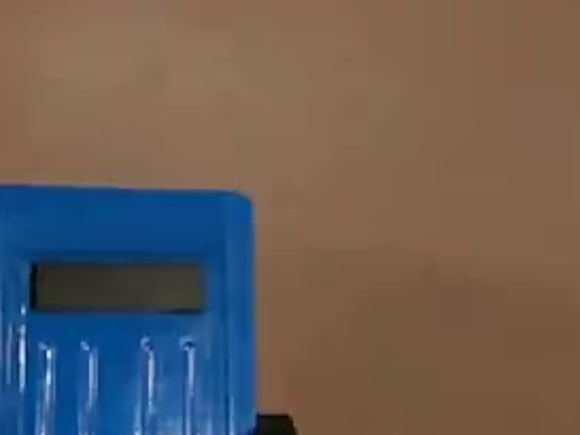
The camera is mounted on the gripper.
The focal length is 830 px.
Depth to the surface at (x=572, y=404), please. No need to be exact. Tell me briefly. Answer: Approximately 41 cm.
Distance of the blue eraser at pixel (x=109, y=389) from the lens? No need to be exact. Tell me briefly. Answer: 14 cm, roughly.
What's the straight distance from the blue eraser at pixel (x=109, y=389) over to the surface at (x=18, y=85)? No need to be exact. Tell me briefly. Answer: ~19 cm
